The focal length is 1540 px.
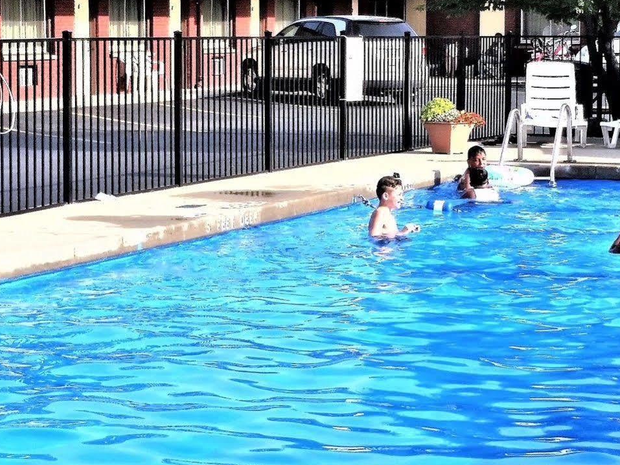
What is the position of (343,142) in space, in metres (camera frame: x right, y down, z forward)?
(0.44, -1.20, 20.68)

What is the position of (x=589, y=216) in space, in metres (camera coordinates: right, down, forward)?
(2.95, -0.17, 16.22)

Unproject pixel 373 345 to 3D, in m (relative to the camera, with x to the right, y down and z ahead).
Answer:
(0.41, 0.73, 10.01)

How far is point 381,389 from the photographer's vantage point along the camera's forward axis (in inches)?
348

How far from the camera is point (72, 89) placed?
50.4 ft

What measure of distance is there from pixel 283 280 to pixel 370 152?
9386 millimetres

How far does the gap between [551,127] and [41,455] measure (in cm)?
1680

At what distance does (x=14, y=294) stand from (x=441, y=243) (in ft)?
15.0

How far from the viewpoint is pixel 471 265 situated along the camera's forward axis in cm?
1324

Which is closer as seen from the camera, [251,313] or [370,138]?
[251,313]

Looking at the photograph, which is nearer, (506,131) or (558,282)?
(558,282)

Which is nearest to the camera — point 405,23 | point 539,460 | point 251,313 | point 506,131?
point 539,460

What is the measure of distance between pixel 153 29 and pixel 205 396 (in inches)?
1201

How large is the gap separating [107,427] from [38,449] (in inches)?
18.1

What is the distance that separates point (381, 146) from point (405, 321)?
38.2ft

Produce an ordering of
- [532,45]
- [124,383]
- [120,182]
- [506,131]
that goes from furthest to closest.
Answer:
[532,45]
[506,131]
[120,182]
[124,383]

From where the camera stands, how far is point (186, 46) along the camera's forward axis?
18.0 m

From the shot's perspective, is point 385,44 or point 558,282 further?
point 385,44

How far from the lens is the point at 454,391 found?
8743mm

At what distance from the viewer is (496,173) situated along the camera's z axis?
18.8m

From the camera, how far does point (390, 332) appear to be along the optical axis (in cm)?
1041

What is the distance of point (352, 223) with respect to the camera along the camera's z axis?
51.4 ft

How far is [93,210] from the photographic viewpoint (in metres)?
15.0
